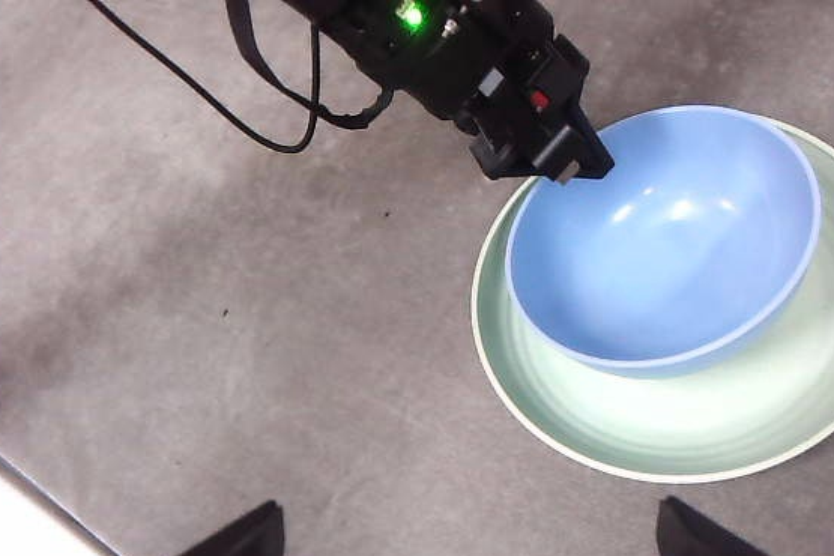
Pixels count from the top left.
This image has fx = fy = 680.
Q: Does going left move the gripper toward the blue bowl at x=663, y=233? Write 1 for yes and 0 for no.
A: 0
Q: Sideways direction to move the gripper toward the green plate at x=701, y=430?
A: right
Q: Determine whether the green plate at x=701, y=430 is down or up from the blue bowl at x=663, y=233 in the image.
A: down
